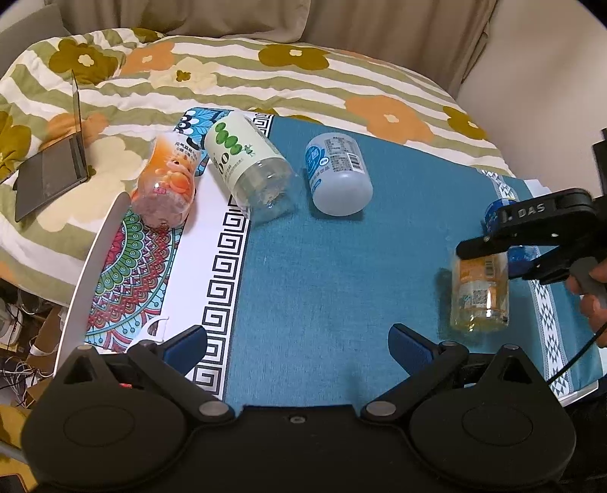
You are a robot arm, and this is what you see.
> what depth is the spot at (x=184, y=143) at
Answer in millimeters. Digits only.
240
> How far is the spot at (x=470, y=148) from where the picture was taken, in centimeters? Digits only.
74.7
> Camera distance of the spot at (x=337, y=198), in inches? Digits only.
10.4
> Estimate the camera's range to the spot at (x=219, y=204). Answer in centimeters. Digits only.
27.3
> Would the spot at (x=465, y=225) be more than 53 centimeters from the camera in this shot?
no
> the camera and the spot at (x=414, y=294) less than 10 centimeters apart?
no
